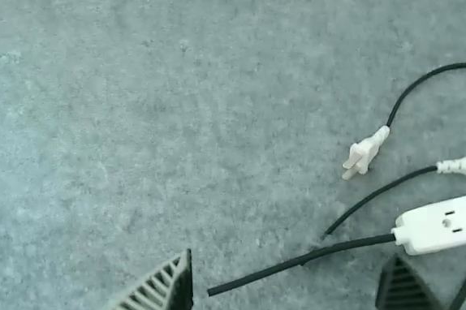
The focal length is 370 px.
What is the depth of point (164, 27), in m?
0.35
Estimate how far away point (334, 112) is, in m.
0.30
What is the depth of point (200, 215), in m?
0.28
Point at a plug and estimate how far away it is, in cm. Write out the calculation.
Position in the image: (449, 223)
Edge pixels: (434, 204), (444, 248)
Size in pixels = √((444 - 434)² + (248 - 204)²) = 45 px
Physical size ≈ 2.9 cm
Distance = focal length · physical size / size in pixels = 370 · 2.9 / 45 = 23.8 cm
